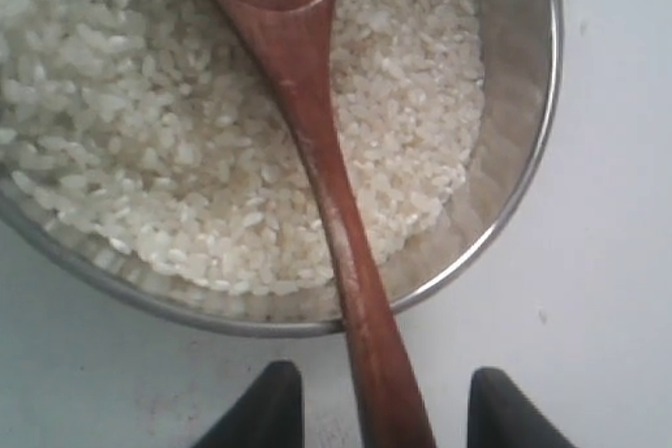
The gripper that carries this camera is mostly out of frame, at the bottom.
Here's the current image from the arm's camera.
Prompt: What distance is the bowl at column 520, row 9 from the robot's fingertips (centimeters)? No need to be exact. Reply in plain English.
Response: My estimate: 11cm.

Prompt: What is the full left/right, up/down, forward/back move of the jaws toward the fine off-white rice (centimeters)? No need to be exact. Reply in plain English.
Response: The fingertips need to go 5cm to the left, 5cm up and 3cm forward.

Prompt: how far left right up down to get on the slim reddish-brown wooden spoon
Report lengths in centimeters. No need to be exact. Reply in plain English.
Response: 2cm to the left and 7cm up, roughly.

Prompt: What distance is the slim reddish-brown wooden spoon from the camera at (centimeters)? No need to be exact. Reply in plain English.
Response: It's roughly 14cm from the lens.

